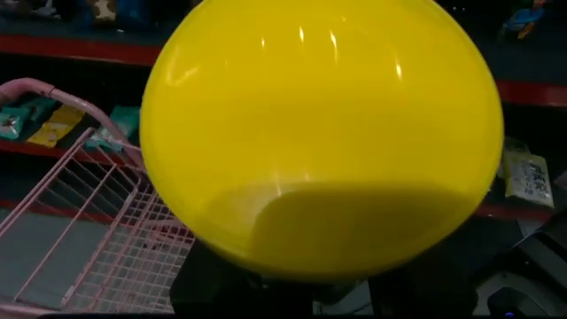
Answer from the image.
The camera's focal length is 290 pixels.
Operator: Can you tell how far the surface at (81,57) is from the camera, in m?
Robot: I'd estimate 0.656 metres.
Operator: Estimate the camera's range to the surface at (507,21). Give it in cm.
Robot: It's 65.4 centimetres away.
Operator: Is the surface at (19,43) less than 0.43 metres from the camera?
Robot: Nope.
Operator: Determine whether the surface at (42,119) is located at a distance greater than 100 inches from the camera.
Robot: Nope.
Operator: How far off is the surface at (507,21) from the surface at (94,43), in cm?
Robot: That's roughly 93.3 centimetres.
